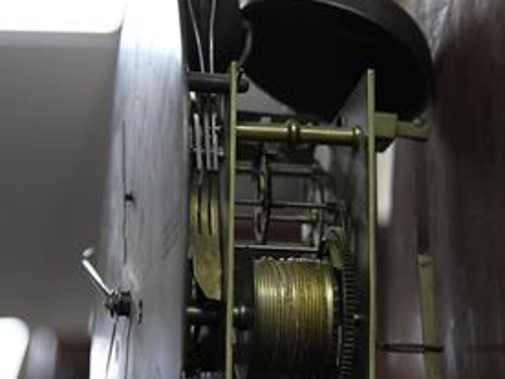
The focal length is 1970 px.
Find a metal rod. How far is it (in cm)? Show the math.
Pixel: (299, 134)
Opposite edges: (236, 130), (359, 138)
Size in the image = sqrt((359 - 236)**2 + (138 - 130)**2) = 123 px
Actual size ~ 6.4 cm
Distance = focal length * actual size / size in the image = 1970 * 6.4 / 123 = 102.5 cm
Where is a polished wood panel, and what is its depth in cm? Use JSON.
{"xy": [485, 209], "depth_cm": 98.4}
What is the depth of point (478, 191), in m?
0.996
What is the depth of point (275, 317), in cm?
98.3
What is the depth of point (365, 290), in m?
1.001
